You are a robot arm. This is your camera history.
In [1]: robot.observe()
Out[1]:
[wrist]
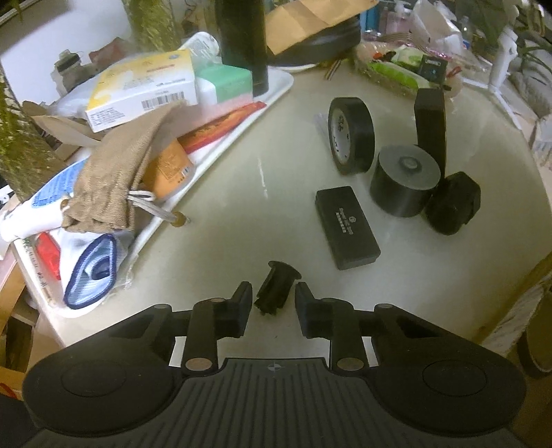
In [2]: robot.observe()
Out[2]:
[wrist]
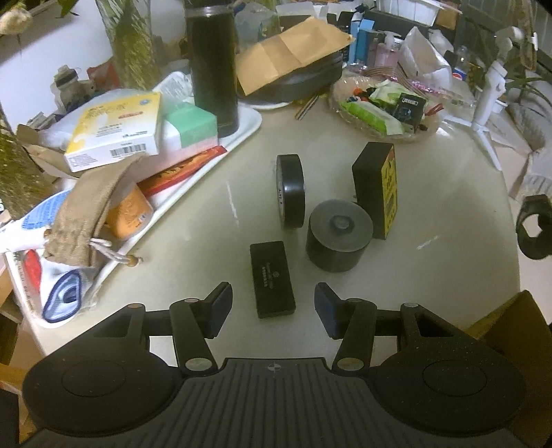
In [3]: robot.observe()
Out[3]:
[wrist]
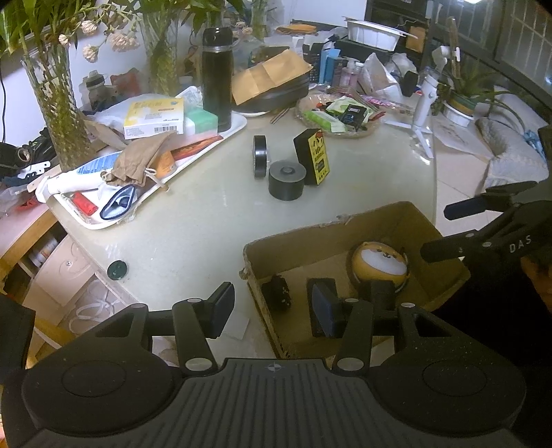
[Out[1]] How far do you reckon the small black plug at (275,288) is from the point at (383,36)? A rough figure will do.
62 cm

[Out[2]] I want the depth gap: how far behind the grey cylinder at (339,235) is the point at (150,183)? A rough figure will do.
8 cm

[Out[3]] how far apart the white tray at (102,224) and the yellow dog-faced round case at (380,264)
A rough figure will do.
38 cm

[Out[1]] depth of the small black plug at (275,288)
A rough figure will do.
16 cm

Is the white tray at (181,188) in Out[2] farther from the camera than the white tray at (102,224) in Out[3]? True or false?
False

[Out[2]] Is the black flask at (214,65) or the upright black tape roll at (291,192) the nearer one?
The upright black tape roll

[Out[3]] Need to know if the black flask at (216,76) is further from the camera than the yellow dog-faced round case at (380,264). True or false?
True

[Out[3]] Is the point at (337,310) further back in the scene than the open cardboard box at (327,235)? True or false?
False

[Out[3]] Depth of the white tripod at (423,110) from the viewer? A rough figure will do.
56 cm

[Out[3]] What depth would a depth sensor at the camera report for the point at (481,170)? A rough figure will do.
107 cm

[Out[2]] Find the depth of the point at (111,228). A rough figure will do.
22 cm

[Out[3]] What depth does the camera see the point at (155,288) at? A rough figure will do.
29 cm

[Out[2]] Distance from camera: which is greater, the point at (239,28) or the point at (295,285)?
The point at (239,28)

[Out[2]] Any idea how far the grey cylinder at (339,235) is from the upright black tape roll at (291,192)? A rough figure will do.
6 cm

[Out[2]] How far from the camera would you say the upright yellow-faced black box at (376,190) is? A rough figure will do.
21 cm

